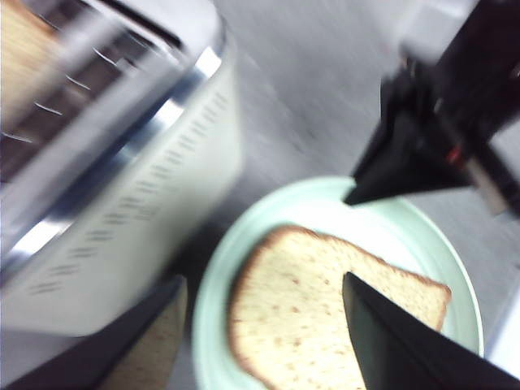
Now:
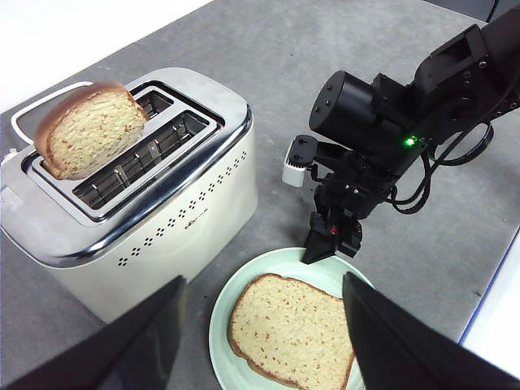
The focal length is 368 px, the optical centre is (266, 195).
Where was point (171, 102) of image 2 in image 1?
[96, 13]
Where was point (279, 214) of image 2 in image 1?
[270, 166]
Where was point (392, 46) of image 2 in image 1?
out of view
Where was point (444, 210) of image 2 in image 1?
hidden
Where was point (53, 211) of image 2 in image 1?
out of view
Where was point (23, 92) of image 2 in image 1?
out of view
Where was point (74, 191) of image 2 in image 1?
out of view
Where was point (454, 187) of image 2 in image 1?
hidden
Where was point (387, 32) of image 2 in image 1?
out of view
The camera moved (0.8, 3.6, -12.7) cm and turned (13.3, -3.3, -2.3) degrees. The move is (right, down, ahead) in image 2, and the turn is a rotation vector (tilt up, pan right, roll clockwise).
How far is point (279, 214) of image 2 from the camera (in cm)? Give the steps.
Same point in image 1: (270, 166)
Lens distortion: small
Corrected for the turn = (270, 166) rotated by (-13.3, 3.3, 2.3) degrees = (291, 253)
Parallax in y = 253 − 214 = 39 px
Pixels from centre = 253 − 195 = 58 px
Depth = (focal length × move down − pixels from centre × move ahead) ÷ parallax = (368 × 3.6 − 58 × (-12.7)) ÷ 39 = (1324.8 − (-736.6)) ÷ 39 = 2061.4 ÷ 39 = 52.9 cm
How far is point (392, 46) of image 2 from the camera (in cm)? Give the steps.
Same point in image 1: out of view, so can't triangulate
Depth by eye ≈ 78.1 cm
